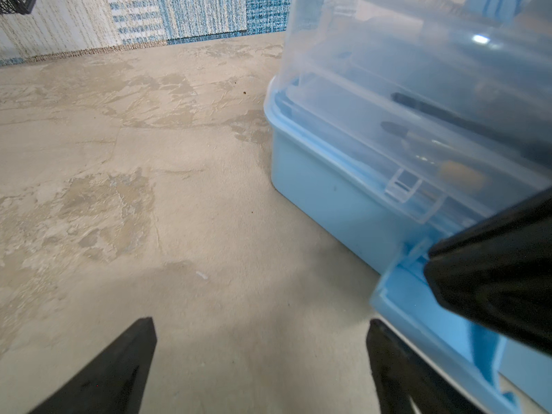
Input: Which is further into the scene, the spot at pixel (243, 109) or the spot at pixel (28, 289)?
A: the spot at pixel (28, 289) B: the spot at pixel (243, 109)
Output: B: the spot at pixel (243, 109)
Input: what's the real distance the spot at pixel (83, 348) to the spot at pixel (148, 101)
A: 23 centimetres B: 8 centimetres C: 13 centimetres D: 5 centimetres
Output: A: 23 centimetres
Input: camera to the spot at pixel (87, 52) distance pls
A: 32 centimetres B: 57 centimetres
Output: A: 32 centimetres
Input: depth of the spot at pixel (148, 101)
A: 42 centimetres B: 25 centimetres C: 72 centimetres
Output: B: 25 centimetres
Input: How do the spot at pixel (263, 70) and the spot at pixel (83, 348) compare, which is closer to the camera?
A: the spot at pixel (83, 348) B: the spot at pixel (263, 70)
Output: A: the spot at pixel (83, 348)
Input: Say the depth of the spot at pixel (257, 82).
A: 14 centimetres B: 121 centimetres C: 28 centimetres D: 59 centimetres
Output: C: 28 centimetres
